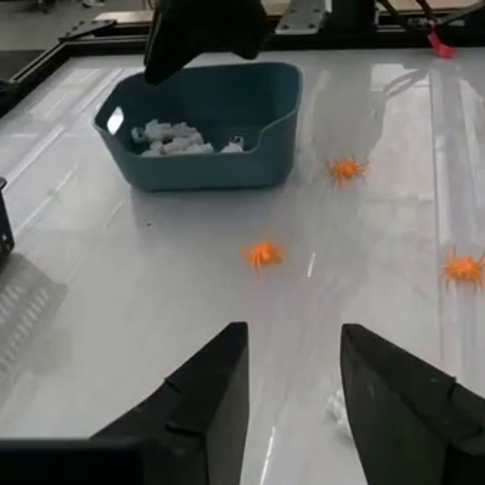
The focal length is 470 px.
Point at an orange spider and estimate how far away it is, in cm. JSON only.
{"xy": [465, 270], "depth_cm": 27.9}
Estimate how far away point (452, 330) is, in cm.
25.1
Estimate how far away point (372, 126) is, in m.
0.404
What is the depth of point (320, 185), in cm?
35.3
